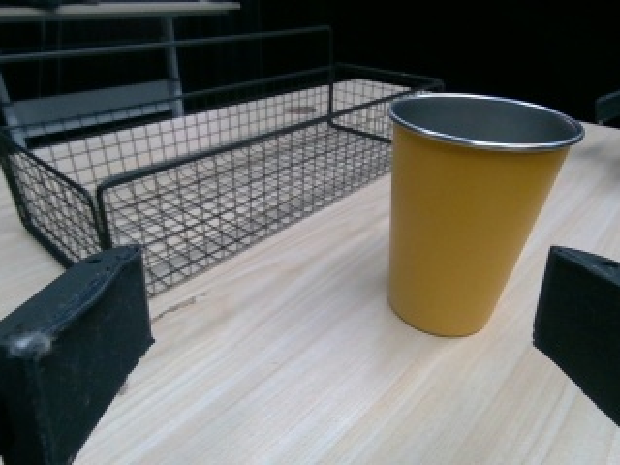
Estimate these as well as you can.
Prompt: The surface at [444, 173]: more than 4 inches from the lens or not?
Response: yes

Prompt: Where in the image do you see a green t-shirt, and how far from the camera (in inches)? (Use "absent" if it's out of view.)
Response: absent

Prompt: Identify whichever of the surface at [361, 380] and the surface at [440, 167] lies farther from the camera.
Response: As for the surface at [361, 380] and the surface at [440, 167], the farther away is the surface at [361, 380].

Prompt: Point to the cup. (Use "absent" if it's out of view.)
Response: [471, 208]

